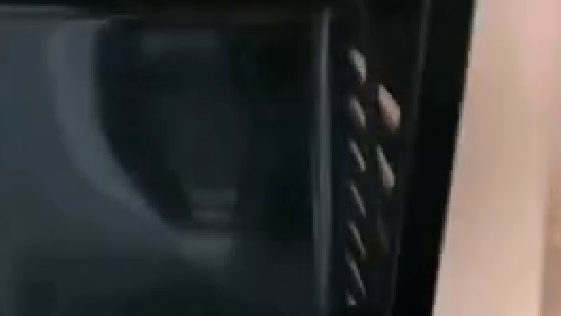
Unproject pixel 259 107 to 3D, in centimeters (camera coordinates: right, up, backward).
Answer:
(-0.3, 0.8, -11.7)

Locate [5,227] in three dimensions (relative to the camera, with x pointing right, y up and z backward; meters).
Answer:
(-0.052, -0.013, -0.131)

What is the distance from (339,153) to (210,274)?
0.035 meters

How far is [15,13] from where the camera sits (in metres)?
0.116

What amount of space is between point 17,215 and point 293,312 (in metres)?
0.055

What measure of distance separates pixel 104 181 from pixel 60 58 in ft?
0.074

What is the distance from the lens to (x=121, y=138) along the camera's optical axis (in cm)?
12.2

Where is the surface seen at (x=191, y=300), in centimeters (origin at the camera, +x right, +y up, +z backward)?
(-1.7, -2.7, -13.1)

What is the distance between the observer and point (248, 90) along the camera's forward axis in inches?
4.59

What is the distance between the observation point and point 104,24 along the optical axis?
115 millimetres

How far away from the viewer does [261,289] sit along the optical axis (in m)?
0.129

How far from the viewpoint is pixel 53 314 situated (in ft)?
0.445

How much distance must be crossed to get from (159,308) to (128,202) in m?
0.022

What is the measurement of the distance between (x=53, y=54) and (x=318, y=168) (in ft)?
0.159

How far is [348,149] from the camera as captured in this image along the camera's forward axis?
114 millimetres

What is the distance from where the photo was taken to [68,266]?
0.132 m

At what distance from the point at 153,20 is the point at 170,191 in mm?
30

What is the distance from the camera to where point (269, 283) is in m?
0.128
